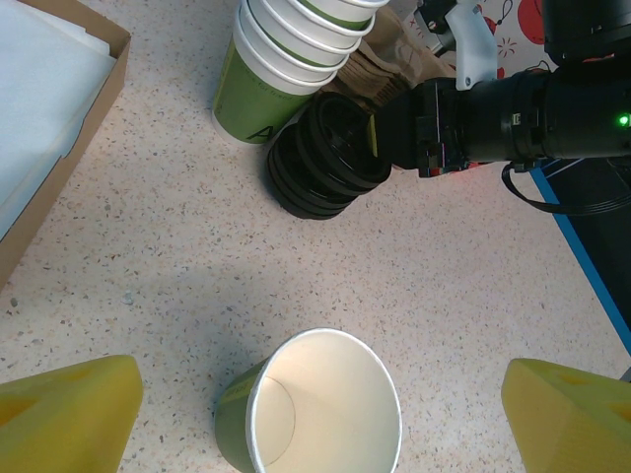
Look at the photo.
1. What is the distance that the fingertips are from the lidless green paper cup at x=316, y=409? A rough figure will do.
195 millimeters.
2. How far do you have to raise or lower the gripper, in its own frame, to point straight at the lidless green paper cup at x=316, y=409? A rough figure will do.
Down: 157 millimeters.
